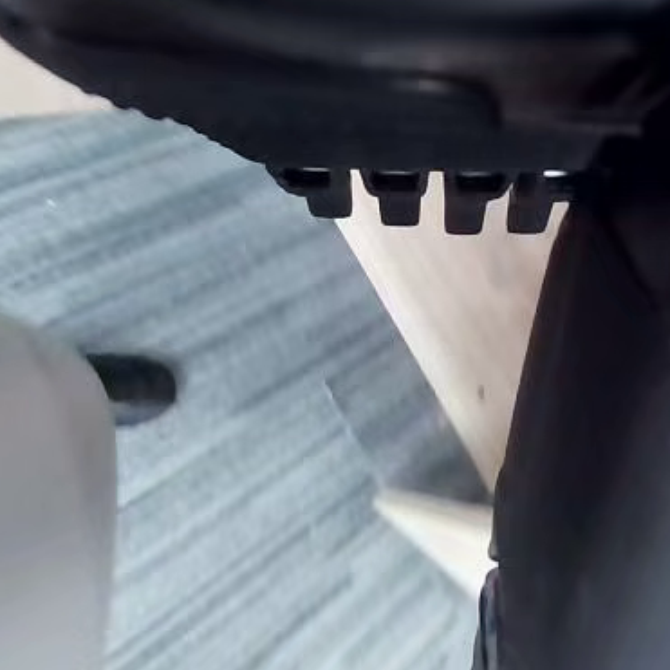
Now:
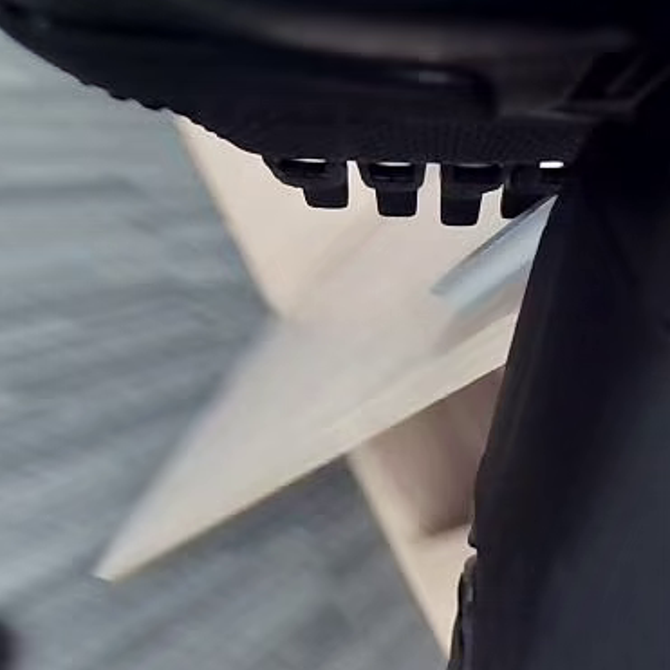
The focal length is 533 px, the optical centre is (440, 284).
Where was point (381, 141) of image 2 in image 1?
on the gripper
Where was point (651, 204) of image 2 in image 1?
on the gripper
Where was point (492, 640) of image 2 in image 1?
on the gripper
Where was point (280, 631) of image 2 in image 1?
[303, 513]
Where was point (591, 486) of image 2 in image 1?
on the gripper
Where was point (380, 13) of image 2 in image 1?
on the gripper
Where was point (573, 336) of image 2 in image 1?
on the gripper
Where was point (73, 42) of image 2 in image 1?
on the gripper
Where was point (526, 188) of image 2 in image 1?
on the gripper
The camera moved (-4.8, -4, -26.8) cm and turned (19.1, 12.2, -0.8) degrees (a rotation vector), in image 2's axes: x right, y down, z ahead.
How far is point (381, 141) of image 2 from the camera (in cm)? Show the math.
Same point in image 1: it moves with the camera, so can't triangulate
Estimated depth ≈ 7.0 cm
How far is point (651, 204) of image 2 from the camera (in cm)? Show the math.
Same point in image 1: it moves with the camera, so can't triangulate
Estimated depth ≈ 4.4 cm
